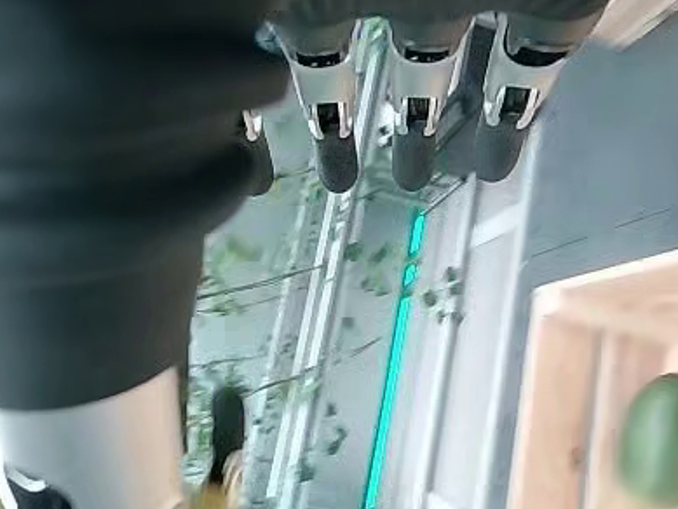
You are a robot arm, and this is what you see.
The spot at pixel <218, 121> is how far from the camera?
The depth of the spot at pixel <218, 121> is 6.3 centimetres.
How far is the spot at pixel <94, 218> to the spot at pixel <464, 0>?
The direct distance between the spot at pixel <94, 218> and the spot at pixel <464, 0> works out to 6.8 centimetres.
Please report how much more distance separates the camera from the spot at pixel <541, 325> than from the spot at pixel <94, 218>.
Seen from the camera, the spot at pixel <541, 325> lies further off than the spot at pixel <94, 218> by about 43.9 centimetres.
distance camera the spot at pixel <103, 375>
The spot at pixel <103, 375> sits 6.5 centimetres from the camera.
